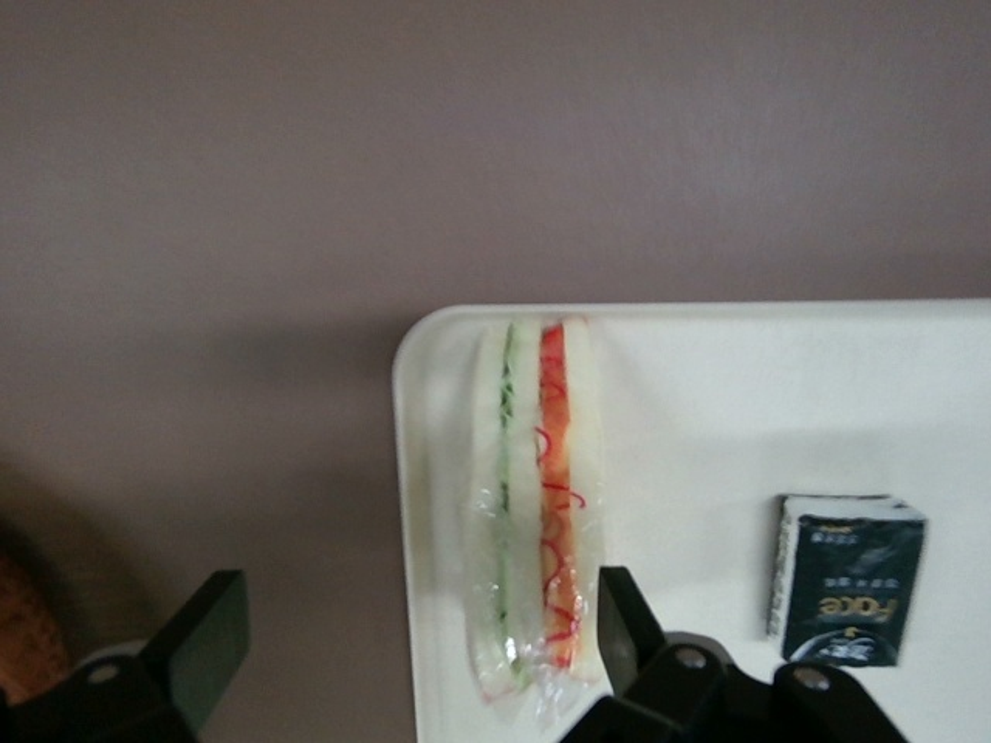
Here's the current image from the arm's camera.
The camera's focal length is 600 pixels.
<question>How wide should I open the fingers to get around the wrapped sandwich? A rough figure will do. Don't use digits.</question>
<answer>Five centimetres.</answer>
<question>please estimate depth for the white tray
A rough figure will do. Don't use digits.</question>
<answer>Twenty-eight centimetres.</answer>
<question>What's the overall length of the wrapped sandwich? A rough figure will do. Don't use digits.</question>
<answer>Sixteen centimetres.</answer>
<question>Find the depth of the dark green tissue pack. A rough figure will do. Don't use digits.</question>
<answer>Twenty-six centimetres.</answer>
